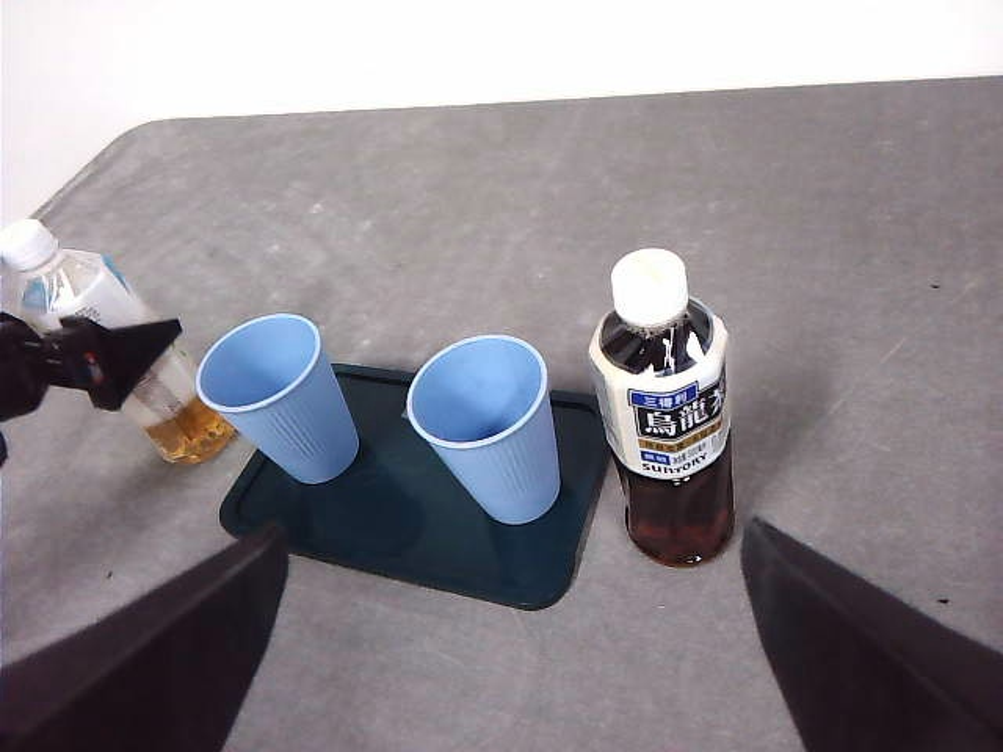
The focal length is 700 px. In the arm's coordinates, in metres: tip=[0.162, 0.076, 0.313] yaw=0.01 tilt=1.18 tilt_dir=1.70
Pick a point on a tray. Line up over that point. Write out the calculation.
Tray: pixel (392, 516)
Where the gripper would land: below the picture
Gap right in the picture: about -0.162 m
Gap up in the picture: about 0.206 m
Picture right, in the arm's axes = (cos(yaw), sin(yaw)) = (cos(0.01), sin(0.01)) = (1.000, 0.010)
Picture up, in the arm's axes = (-sin(yaw), cos(yaw)) = (-0.010, 1.000)
Move = gap right * picture right + gap up * picture up = -0.162 * (1.000, 0.010) + 0.206 * (-0.010, 1.000) = (-0.164, 0.204) m
Goal = tip + move = (0.162, 0.076) + (-0.164, 0.204) = (-0.002, 0.280) m
Distance to move = sqrt((-0.164)^2 + 0.204^2) = 0.262 m
Lined up before moving (within 0.02 m)? 0.262 >= 0.02, so no
